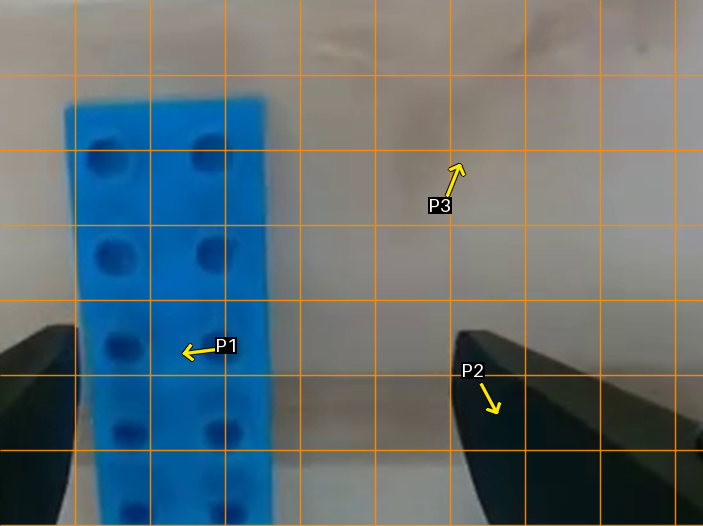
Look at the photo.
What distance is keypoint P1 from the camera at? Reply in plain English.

The estimated depth of keypoint P1 from the camera is 13.2 cm.

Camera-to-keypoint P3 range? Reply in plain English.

The depth of keypoint P3 is 14.1 cm.

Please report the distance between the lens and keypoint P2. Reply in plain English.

Keypoint P2 is at a depth of 10.0 cm.

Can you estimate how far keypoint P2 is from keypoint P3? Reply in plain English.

The segment joining keypoint P3 and keypoint P2 has a length of 5.3 cm.

